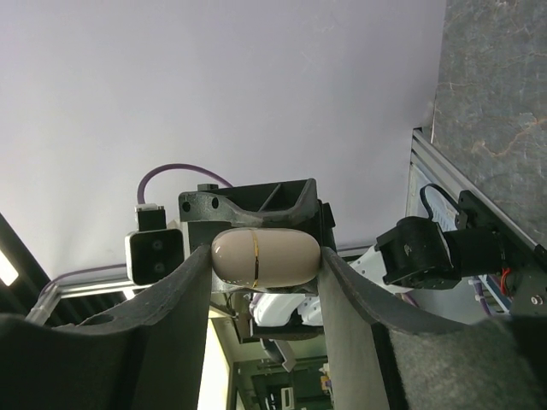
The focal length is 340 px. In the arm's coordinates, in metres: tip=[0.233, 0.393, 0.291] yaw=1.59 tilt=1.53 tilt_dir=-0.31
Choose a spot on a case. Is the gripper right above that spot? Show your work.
Case: pixel (266, 257)
Where the gripper would land: right of the picture
Error right in the picture ≈ -0.010 m
Error up in the picture ≈ 0.016 m
Picture right, in the arm's axes = (cos(yaw), sin(yaw)) = (cos(1.59), sin(1.59)) = (-0.019, 1.000)
Picture up, in the arm's axes = (-sin(yaw), cos(yaw)) = (-1.000, -0.019)
Move = error right * picture right + error up * picture up = -0.010 * (-0.019, 1.000) + 0.016 * (-1.000, -0.019) = (-0.016, -0.010) m
Goal = tip + move = (0.233, 0.393) + (-0.016, -0.010) = (0.217, 0.383) m
Distance to move = sqrt((-0.016)^2 + (-0.010)^2) = 0.019 m
Lined up (within 0.02 m)? 0.019 < 0.02, so yes
